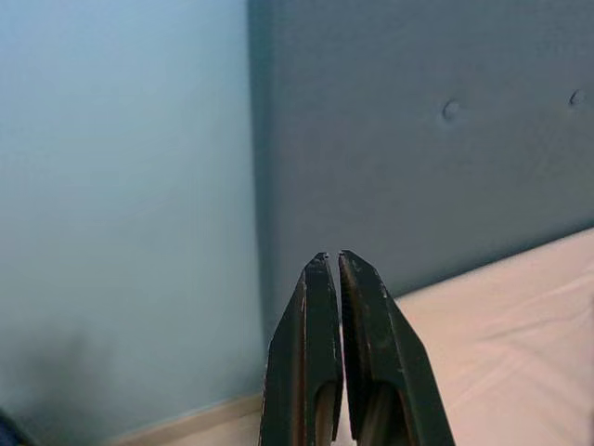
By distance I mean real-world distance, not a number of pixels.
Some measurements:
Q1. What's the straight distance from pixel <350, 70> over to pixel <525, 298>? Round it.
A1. 43 cm

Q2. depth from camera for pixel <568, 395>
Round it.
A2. 43 cm

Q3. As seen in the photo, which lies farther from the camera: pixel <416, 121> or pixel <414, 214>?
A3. pixel <414, 214>

